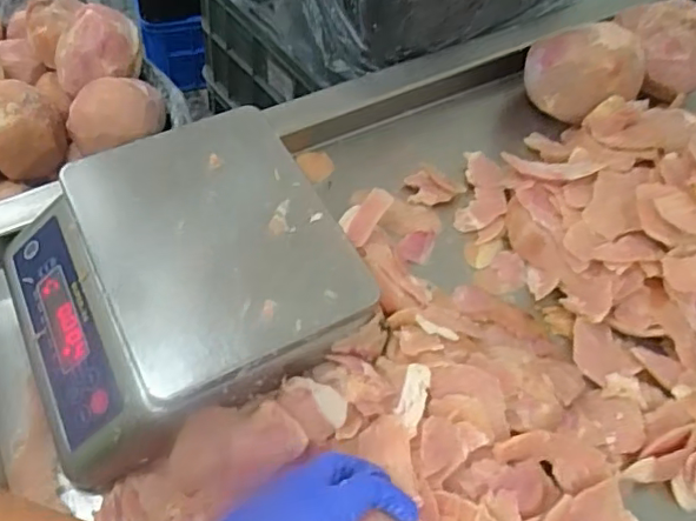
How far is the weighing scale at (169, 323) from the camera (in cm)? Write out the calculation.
Edge pixels: (30, 363), (318, 192)
Physical size: about 27.1 cm
Size in pixels = sqrt((318 - 30)^2 + (363 - 192)^2) = 335 px
Focal length: about 660 px
Depth = focal length * physical size / size in pixels = 660 * 27.1 / 335 = 53.4 cm
